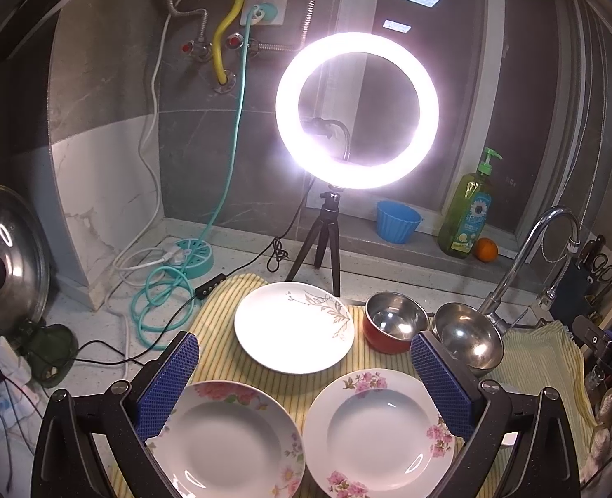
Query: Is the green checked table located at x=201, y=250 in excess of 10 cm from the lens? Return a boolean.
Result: I can't tell, because I don't see any green checked table.
Query: So is the flowered plates located at x=378, y=439 further from the camera than 20 cm, would you say? Return a boolean.
Result: true
